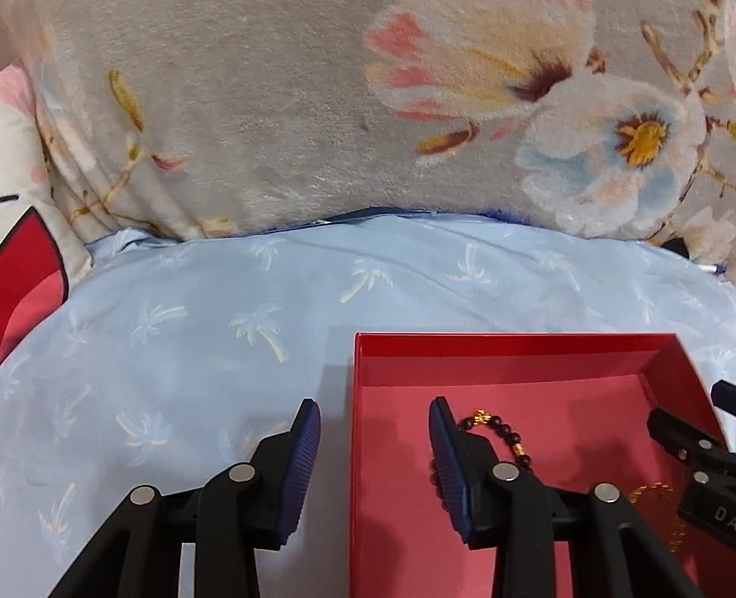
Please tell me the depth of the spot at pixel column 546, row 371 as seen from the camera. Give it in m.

It's about 0.206 m away.

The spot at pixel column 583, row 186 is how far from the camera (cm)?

It's 28.8 cm away.

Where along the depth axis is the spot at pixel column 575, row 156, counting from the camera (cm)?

It's about 26.4 cm away.

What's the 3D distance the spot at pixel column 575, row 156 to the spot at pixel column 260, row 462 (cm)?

33.9 cm

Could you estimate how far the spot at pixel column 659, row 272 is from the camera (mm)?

Maybe 284 mm.

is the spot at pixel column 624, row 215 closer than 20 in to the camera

Yes.

